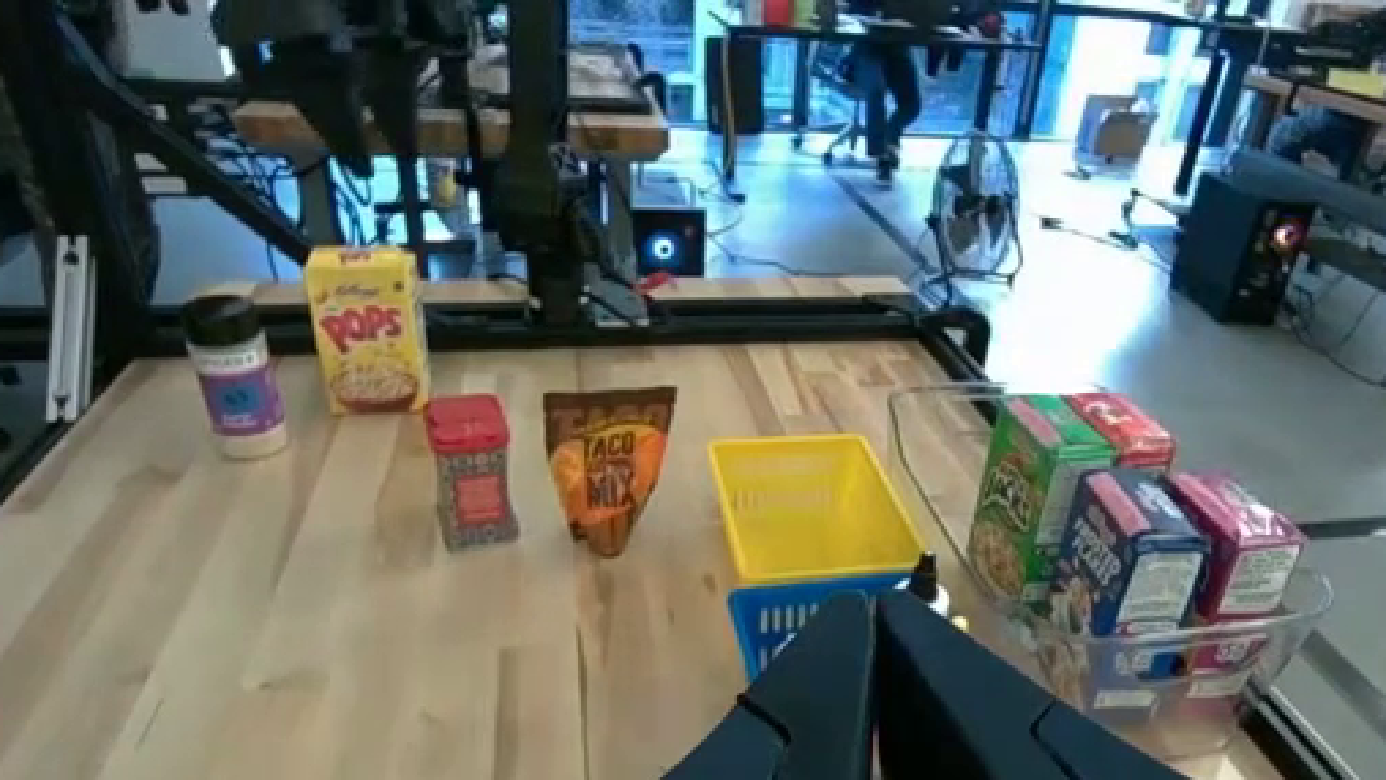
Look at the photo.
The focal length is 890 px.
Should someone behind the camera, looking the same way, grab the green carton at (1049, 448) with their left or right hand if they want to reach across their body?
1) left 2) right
1) left
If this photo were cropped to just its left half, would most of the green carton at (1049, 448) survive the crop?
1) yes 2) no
2) no
